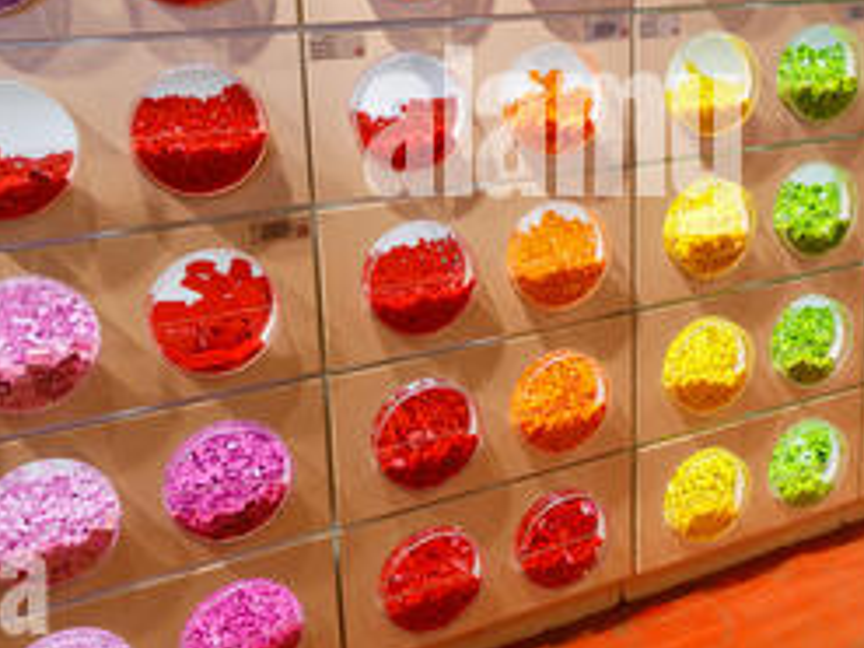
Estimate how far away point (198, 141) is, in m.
2.199
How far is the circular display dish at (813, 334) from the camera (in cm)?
318.8
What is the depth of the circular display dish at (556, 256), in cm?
268.0
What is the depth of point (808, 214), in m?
3.065
